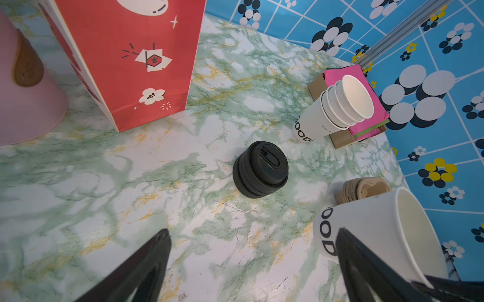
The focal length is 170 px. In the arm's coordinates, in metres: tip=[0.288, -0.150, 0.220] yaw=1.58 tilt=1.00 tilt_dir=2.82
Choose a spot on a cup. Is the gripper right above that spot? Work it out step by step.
Cup: pixel (352, 92)
Spot straight below the gripper: (190, 231)
Error right in the image ≈ 0.228 m
Error up in the image ≈ 0.211 m
Image right, in the arm's axes = (cos(yaw), sin(yaw)) = (cos(1.58), sin(1.58)) = (-0.009, 1.000)
Image up, in the arm's axes = (-sin(yaw), cos(yaw)) = (-1.000, -0.009)
Move = error right · image right + error up · image up = 0.228 · (-0.009, 1.000) + 0.211 · (-1.000, -0.009) = (-0.213, 0.226) m
New position = tip + move = (0.288, -0.150) + (-0.213, 0.226) = (0.075, 0.076) m
Length of the move = √((-0.213)² + 0.226²) = 0.311 m
Lined up (within 0.02 m)? 0.311 ≥ 0.02, so no
